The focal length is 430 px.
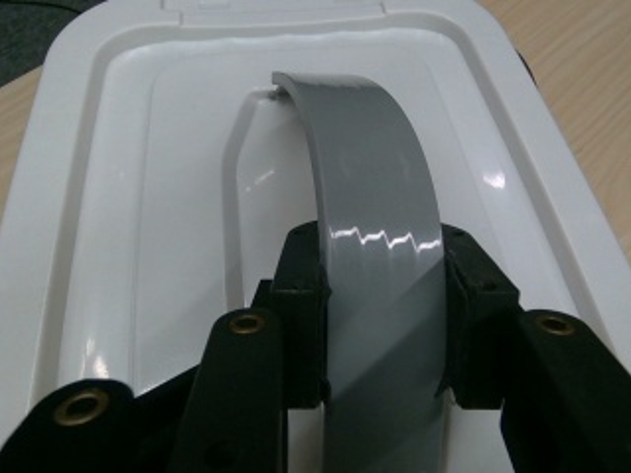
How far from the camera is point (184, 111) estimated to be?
212 millimetres

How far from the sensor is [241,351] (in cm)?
6.5

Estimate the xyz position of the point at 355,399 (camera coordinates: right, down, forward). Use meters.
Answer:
(0.008, 0.031, 0.082)

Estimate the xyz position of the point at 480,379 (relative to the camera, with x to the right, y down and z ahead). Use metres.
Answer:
(0.031, 0.027, 0.078)

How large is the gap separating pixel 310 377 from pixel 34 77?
341mm

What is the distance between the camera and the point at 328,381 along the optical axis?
0.268ft

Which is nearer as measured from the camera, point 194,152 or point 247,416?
point 247,416

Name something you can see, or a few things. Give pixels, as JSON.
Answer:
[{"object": "white lid", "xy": [117, 227]}]

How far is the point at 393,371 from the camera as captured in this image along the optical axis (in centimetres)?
8.3

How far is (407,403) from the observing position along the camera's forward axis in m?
0.083

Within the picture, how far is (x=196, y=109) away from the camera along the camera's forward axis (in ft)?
0.699

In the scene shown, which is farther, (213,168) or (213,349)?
(213,168)

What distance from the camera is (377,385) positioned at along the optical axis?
82mm

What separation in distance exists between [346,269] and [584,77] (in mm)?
355

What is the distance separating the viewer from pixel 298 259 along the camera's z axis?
0.294 feet

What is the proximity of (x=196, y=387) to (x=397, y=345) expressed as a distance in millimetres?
40

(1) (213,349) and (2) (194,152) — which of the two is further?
(2) (194,152)
